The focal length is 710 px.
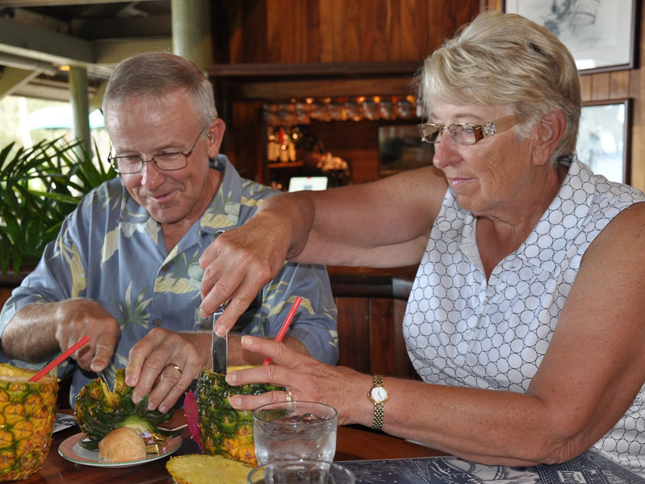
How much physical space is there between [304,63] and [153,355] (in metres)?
4.42

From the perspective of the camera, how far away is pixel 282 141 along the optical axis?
6.82 m

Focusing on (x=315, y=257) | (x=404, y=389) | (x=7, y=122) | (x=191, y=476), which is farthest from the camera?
(x=7, y=122)

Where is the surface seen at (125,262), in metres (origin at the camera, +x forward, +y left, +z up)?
(1.79, 0.50, -0.05)

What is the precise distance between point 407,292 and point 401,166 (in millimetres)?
5433

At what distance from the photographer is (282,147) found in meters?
6.92

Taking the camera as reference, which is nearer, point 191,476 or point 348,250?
point 191,476

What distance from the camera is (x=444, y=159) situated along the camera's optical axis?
1422 millimetres

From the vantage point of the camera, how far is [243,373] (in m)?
0.98

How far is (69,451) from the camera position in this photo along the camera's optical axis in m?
1.10

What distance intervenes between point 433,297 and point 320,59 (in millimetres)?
4311

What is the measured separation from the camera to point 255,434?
0.89 metres

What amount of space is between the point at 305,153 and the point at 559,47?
6.14 meters

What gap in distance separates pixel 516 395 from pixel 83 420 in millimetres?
681

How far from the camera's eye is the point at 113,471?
1051mm

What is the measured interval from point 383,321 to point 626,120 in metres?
2.23

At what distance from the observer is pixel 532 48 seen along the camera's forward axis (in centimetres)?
135

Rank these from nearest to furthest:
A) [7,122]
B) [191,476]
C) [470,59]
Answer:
[191,476] → [470,59] → [7,122]

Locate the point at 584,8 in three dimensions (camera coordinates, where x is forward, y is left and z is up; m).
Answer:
(3.93, -1.46, 1.30)

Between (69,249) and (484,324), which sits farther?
(69,249)

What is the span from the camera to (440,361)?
1.51 metres

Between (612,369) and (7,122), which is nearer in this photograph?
(612,369)

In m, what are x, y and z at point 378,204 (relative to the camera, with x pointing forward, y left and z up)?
(1.70, -0.13, 0.09)
